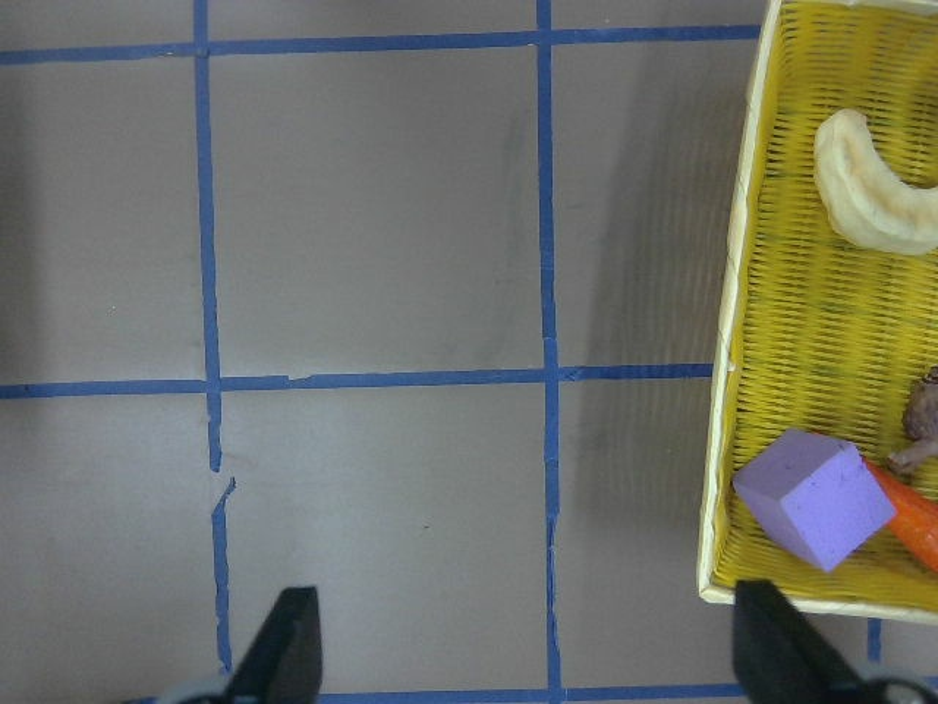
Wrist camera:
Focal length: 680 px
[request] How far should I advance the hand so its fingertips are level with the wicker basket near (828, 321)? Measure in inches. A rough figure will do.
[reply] 13 inches
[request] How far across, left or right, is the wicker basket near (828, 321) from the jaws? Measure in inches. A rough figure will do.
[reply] right 9 inches
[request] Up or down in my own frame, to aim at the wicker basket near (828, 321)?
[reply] up
